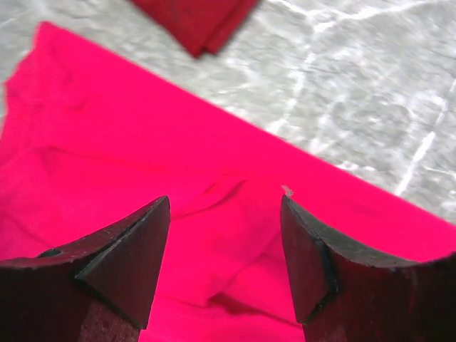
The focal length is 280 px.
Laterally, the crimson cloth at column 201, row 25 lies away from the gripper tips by 2.3 centimetres to the left.
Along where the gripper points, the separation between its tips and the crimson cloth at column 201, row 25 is 16.2 centimetres.
